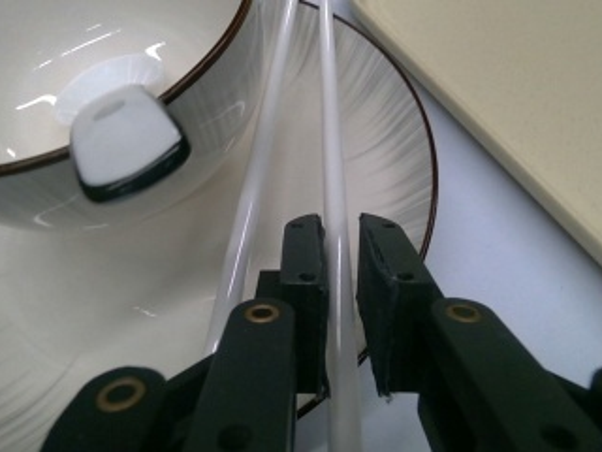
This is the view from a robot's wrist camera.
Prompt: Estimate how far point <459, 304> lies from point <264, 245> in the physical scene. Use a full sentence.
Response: Taking depth into account, point <264, 245> and point <459, 304> are 0.073 m apart.

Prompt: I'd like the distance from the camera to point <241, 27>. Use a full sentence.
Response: Relative to the camera, point <241, 27> sits at a depth of 0.096 m.

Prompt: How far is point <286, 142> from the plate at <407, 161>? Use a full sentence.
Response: From point <286, 142> to the plate at <407, 161> it is 0.050 m.

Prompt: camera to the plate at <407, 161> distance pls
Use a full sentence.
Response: Relative to the camera, the plate at <407, 161> sits at a depth of 0.134 m.

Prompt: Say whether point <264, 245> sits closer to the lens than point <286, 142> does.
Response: Yes

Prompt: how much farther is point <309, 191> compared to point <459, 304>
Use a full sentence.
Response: Compared with point <459, 304>, point <309, 191> is farther from the lens by 0.074 m.

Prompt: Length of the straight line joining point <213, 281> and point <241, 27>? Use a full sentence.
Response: From point <213, 281> to point <241, 27> it is 0.077 m.

